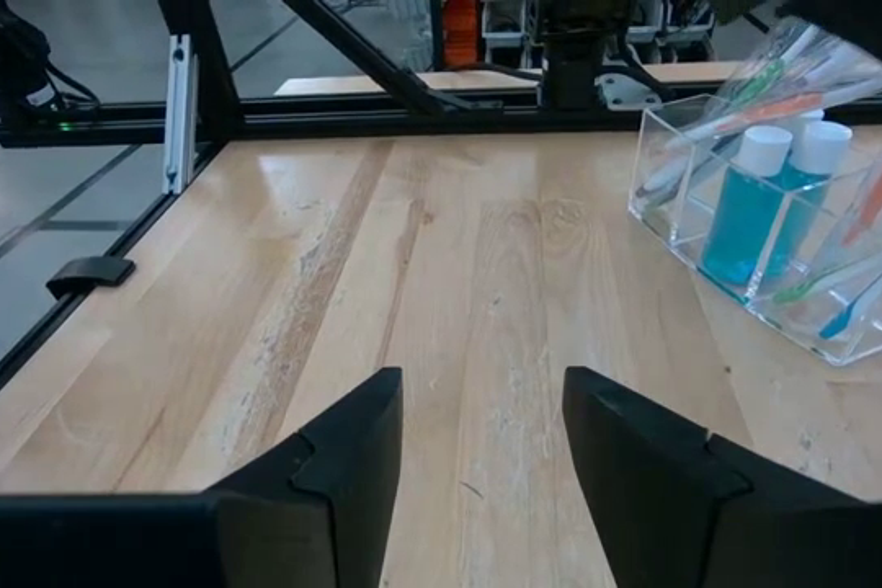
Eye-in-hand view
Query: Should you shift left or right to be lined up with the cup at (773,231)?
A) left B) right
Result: B
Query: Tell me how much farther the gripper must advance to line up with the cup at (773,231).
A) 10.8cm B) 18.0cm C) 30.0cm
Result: B
